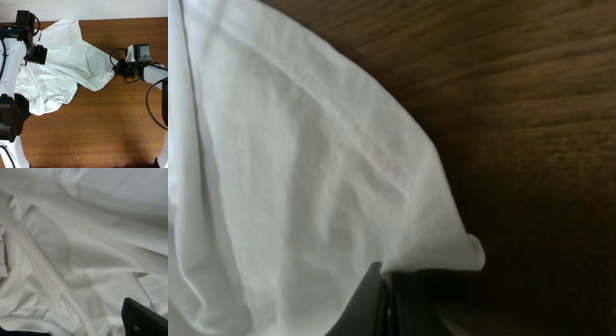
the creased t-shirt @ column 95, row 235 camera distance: 0.23 m
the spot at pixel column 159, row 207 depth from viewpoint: 0.22 m
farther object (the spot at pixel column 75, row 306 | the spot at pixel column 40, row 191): The spot at pixel column 75, row 306
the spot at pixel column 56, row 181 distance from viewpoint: 0.21 m
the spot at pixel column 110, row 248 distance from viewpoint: 0.23 m
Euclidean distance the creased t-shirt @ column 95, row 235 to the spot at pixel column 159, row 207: 0.09 m
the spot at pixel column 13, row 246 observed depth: 0.23 m
